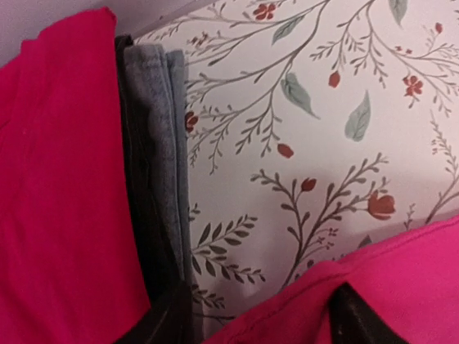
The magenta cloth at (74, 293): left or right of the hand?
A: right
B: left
B
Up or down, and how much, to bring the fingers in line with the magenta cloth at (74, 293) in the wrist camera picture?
down 0.011 m
